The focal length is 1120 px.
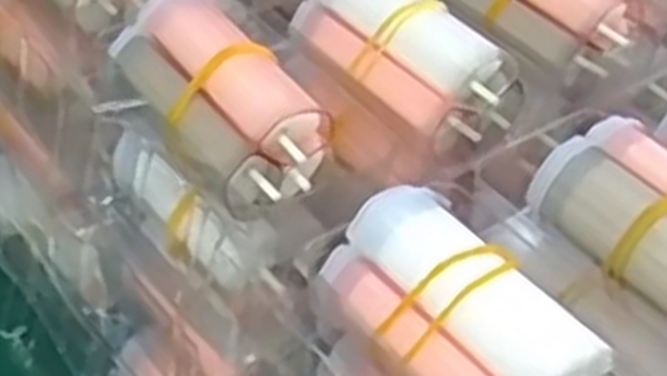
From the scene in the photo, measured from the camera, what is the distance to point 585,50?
0.329m

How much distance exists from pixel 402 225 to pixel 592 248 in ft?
0.157

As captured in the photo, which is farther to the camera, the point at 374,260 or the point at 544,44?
the point at 544,44

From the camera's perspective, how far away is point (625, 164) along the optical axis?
268 mm

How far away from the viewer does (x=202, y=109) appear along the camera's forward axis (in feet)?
0.928

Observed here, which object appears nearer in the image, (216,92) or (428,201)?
(428,201)

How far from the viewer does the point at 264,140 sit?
0.910ft

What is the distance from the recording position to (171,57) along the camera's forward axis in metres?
0.297

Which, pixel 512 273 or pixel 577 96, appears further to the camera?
pixel 577 96

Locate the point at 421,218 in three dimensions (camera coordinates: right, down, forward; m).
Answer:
(0.019, 0.007, 0.251)

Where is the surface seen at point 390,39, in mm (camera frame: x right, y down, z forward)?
(16, -41, 310)

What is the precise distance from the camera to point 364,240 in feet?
0.823

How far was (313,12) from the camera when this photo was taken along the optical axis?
0.327m

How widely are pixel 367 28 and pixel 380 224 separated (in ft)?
0.270

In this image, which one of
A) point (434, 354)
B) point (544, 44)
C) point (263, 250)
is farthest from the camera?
point (544, 44)

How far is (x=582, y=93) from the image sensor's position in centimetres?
34.1

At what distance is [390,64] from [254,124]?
5.2cm

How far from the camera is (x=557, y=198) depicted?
271 mm

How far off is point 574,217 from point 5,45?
198 millimetres

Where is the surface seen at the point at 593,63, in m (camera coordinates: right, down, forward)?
(0.076, -0.037, 0.330)

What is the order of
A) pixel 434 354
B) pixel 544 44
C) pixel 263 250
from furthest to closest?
pixel 544 44
pixel 263 250
pixel 434 354

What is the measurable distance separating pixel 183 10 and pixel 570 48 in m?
0.113

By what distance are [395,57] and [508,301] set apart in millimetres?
98
